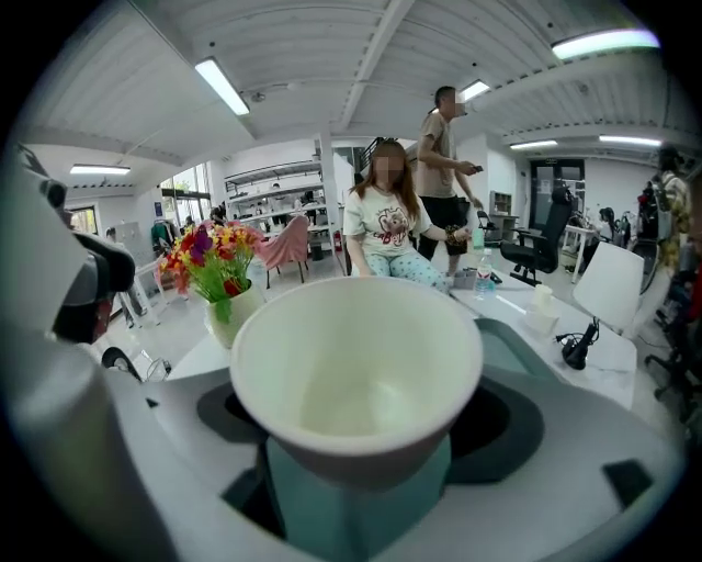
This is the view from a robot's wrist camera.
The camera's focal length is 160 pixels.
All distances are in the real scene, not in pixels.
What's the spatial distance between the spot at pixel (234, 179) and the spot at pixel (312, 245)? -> 6.7 ft
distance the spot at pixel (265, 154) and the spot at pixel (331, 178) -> 14.8 ft
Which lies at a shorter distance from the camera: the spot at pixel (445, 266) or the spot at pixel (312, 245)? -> the spot at pixel (445, 266)
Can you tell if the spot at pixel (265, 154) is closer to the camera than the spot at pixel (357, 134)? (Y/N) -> N
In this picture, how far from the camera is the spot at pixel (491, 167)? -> 9.6 ft
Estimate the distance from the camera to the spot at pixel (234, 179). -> 8.1 ft
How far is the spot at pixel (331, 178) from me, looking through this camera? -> 10.3 ft
